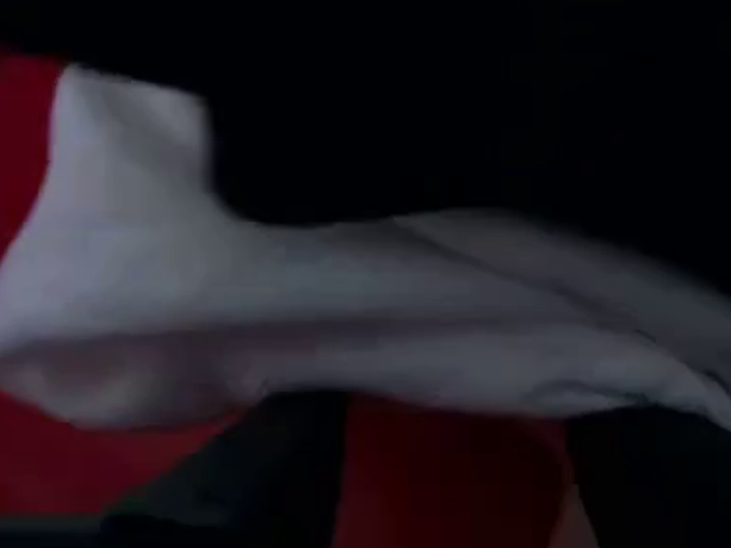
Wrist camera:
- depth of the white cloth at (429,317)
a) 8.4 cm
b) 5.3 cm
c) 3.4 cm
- a
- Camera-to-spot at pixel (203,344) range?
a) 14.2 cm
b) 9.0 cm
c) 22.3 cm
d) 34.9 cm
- b
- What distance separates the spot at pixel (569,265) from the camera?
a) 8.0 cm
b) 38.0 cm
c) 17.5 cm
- a
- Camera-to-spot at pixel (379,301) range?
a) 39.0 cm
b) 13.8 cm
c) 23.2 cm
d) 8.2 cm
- d
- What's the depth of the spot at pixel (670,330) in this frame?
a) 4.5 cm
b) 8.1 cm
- b
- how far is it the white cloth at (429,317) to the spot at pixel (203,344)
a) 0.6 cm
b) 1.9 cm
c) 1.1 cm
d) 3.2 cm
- d
